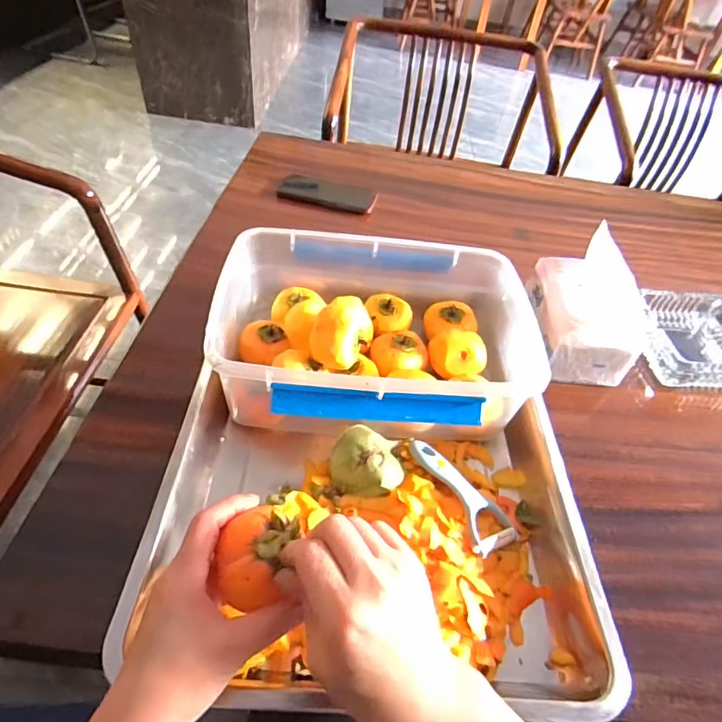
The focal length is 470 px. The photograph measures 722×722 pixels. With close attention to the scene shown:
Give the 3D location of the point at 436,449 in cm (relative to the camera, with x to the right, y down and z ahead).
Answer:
(7.5, 8.8, 46.8)

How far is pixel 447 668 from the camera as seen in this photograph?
0.249 meters

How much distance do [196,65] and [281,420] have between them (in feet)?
8.577

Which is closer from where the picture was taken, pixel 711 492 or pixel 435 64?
pixel 711 492

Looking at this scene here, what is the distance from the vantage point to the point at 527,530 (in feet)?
1.393

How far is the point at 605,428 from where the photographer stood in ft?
1.748

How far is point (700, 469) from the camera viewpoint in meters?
0.508

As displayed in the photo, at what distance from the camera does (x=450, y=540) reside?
374 millimetres

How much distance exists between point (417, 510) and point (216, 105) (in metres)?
2.748

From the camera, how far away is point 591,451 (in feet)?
1.640

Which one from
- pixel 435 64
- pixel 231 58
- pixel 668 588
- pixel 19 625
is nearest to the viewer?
pixel 19 625

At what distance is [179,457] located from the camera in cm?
39.0

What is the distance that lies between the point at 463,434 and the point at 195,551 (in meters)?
0.288

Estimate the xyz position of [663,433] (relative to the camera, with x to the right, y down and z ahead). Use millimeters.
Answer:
(346, 83, 537)

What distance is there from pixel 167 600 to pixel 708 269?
0.922 meters

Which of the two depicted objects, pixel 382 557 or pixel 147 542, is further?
pixel 147 542

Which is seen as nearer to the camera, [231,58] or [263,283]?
[263,283]

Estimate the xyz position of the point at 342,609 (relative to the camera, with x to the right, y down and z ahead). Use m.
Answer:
(-0.009, 0.121, 0.229)

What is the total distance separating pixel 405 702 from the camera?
230mm

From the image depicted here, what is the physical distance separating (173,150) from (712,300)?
2.386m

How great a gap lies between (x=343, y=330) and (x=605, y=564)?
1.025 feet

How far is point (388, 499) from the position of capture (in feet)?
1.329

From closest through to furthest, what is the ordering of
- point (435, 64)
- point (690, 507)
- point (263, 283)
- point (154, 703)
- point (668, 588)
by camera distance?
point (154, 703) < point (668, 588) < point (690, 507) < point (263, 283) < point (435, 64)
